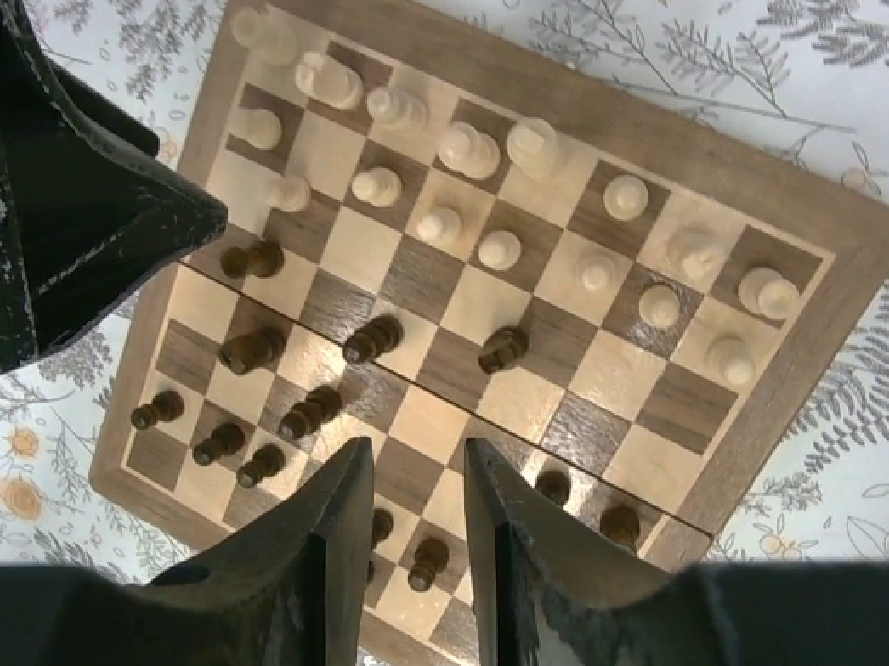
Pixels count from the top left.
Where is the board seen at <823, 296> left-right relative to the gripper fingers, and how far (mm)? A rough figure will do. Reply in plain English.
Looks like 155 mm to the right.

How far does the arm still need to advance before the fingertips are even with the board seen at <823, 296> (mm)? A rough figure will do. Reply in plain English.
Looks like 101 mm.

